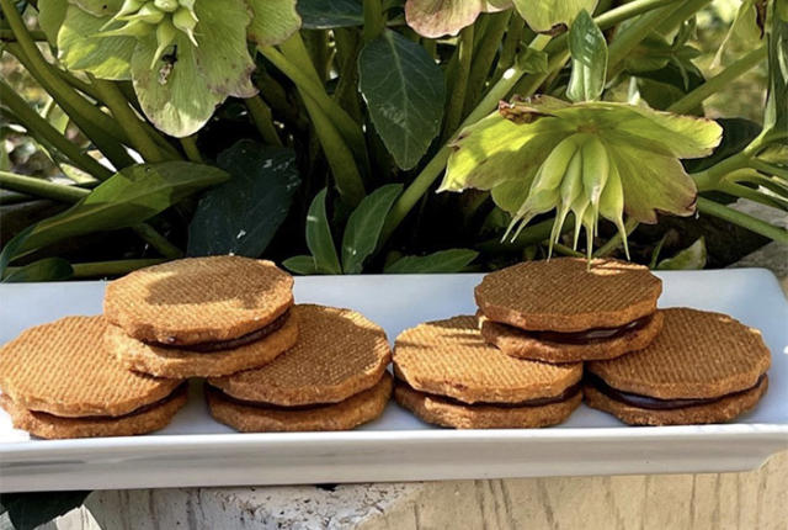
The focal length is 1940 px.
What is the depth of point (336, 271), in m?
0.713
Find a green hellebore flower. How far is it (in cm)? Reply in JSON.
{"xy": [581, 163], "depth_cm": 60.7}
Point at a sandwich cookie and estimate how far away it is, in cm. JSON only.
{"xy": [201, 316], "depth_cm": 60.8}
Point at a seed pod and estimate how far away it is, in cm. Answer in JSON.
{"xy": [615, 203], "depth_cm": 61.0}
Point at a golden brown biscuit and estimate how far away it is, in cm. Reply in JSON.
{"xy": [198, 360], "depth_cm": 60.1}
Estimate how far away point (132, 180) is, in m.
0.736
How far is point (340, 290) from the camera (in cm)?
69.9
